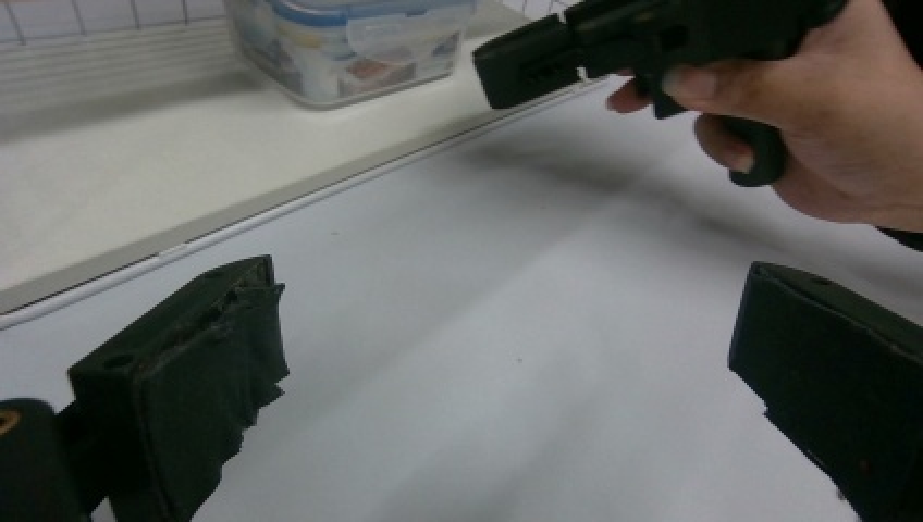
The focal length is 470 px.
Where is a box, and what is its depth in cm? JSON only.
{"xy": [345, 51], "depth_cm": 21.9}
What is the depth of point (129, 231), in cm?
16.5
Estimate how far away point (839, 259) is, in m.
0.27
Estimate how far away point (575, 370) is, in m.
0.18
